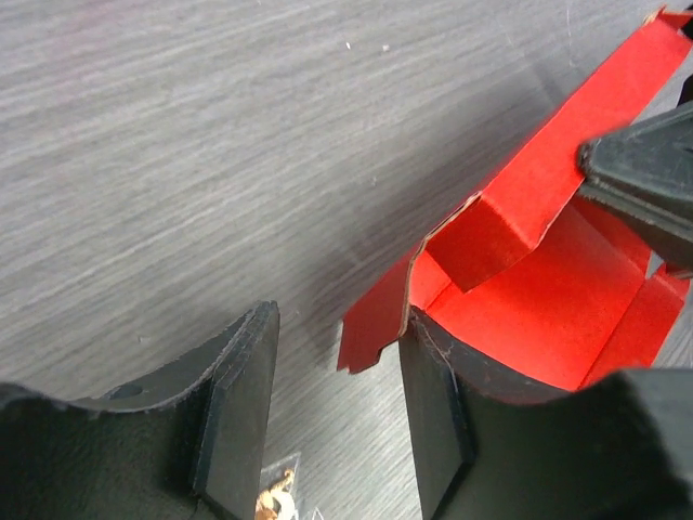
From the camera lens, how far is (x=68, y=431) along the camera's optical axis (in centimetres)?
4.1

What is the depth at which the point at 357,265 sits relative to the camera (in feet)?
0.616

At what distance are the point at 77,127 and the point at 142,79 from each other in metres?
0.032

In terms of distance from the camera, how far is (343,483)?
16.6 centimetres

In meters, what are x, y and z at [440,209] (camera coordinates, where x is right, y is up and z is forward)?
(0.046, 0.026, 0.211)

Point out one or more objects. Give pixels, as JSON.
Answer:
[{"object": "small clear wrapper", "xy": [276, 504]}]

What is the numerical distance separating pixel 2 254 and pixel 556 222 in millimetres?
254

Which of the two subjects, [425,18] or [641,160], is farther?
[425,18]

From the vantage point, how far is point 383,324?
0.135 meters

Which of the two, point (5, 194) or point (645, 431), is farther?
point (5, 194)

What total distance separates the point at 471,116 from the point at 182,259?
0.168 metres

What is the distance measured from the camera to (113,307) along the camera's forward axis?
0.487ft

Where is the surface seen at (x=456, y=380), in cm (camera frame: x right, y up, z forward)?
(2.0, -2.2, 7.9)

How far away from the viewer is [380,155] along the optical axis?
20.4cm

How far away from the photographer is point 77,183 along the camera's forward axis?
0.498 feet

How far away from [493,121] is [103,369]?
0.222m

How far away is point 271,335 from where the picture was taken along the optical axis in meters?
0.136

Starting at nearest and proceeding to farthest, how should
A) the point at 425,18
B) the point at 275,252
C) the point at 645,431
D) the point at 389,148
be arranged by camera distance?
the point at 645,431 → the point at 275,252 → the point at 389,148 → the point at 425,18
